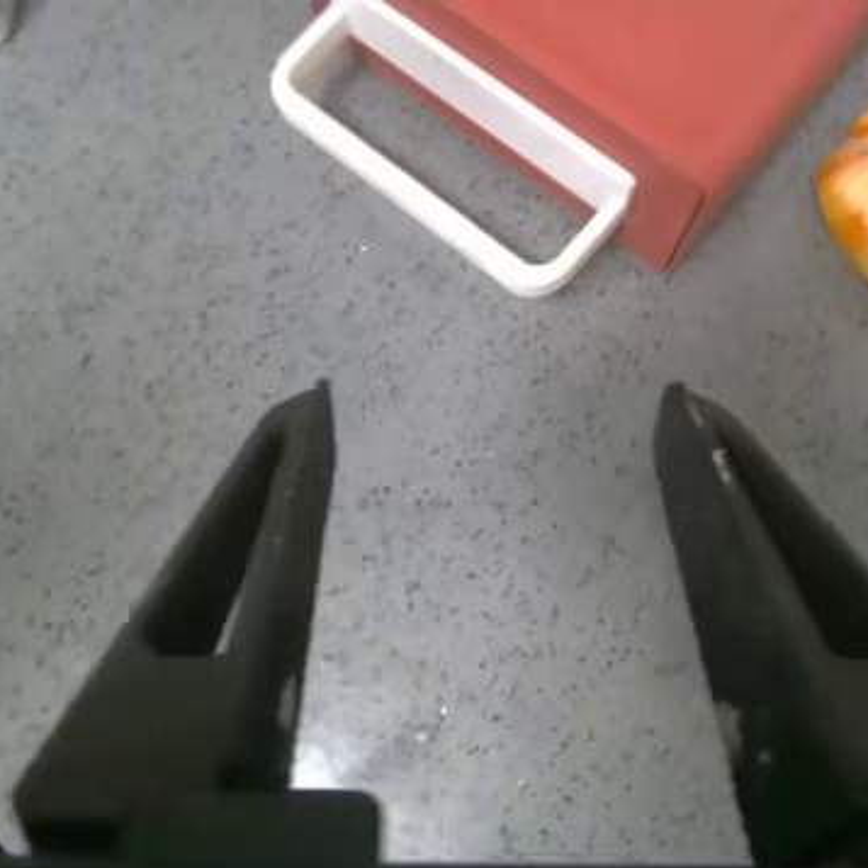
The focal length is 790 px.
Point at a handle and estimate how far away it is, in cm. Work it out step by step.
Location: (426, 69)
Endpoints: (400, 207), (494, 79)
Size in pixels = sqrt((494 - 400)**2 + (207 - 79)**2) = 159 px
Physical size ~ 5.8 cm
Distance from the camera = focal length * physical size / size in pixels = 790 * 5.8 / 159 = 28.8 cm
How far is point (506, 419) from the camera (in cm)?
32.9
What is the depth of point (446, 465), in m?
0.327
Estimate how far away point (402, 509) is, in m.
0.324
